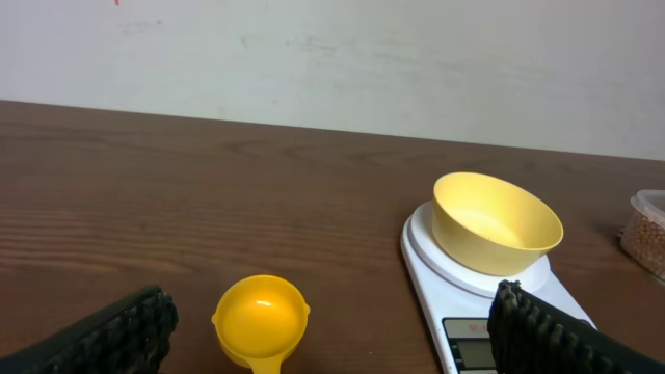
Tell me how far the end effector's fingertips are from the scale @ (x=455, y=290). Answer in inches.

approx. 9 inches

What direction, left or right, puts the gripper in line with the bowl @ (x=497, y=229)?

right

What advance is still needed to bring the fingertips level with the yellow scoop @ (x=260, y=318), in inches?

approx. 5 inches

